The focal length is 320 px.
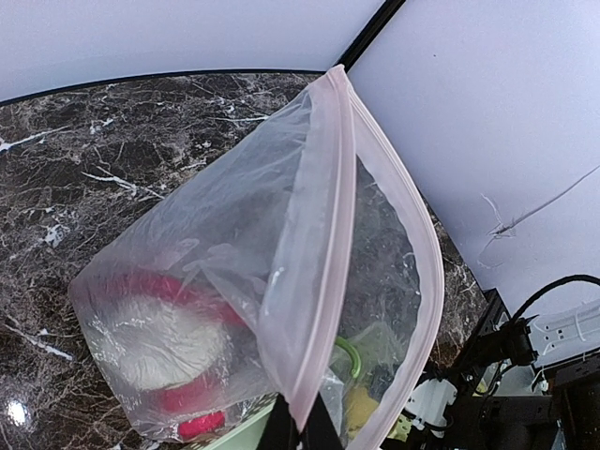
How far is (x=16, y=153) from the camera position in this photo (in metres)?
0.309

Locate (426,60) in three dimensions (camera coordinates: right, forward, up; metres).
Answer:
(0.326, 0.664, 0.402)

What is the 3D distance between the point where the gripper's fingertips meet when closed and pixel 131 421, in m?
0.265

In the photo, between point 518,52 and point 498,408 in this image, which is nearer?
point 498,408

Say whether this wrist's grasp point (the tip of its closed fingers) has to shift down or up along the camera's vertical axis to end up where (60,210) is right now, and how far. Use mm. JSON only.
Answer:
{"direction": "up", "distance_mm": 73}

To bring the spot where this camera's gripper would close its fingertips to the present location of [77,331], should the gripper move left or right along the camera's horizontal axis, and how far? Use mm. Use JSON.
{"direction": "left", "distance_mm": 226}

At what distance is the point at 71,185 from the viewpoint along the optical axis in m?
0.337

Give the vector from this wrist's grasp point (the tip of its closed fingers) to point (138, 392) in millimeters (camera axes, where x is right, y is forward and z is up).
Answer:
(-144, 154, -99)

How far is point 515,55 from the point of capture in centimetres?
50.7

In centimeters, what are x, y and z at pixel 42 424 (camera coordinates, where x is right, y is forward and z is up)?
(-24.4, 20.6, -19.4)

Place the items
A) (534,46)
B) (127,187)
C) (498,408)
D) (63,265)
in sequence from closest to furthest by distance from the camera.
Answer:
1. (498,408)
2. (63,265)
3. (127,187)
4. (534,46)

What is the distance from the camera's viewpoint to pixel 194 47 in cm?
51.5

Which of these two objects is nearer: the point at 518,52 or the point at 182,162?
the point at 182,162

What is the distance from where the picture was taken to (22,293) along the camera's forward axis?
25.4 centimetres

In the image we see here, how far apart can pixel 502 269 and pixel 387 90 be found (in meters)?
0.543

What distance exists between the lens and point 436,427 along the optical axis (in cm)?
24.0

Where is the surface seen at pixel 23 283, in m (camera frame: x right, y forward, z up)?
(-0.290, 0.260, -0.062)

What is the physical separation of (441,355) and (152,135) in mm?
597

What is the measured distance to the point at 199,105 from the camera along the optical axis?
0.505 metres

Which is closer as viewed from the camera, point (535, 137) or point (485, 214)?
point (535, 137)

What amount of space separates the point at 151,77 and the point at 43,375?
0.484 meters

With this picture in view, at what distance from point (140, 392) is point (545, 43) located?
2.875 ft

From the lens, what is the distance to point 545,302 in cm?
59.8

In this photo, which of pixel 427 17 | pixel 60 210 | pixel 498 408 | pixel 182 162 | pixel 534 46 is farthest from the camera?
pixel 427 17

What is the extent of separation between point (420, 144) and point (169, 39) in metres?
0.618

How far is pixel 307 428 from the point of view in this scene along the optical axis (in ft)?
0.219

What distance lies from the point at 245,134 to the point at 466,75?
521mm
